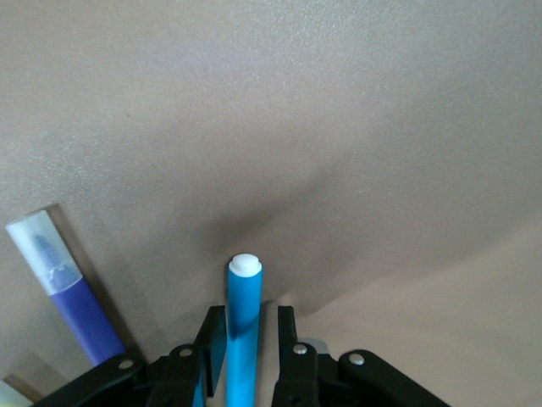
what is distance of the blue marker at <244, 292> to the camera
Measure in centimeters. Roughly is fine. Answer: Approx. 15 centimeters
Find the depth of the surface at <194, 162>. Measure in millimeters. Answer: Approx. 144 millimeters
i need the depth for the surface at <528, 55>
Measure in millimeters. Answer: Approx. 139 millimeters
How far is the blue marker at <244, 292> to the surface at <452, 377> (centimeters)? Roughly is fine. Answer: Approx. 14 centimeters
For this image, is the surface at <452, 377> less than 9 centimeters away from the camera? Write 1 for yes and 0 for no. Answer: 0
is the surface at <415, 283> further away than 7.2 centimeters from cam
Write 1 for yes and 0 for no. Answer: 1
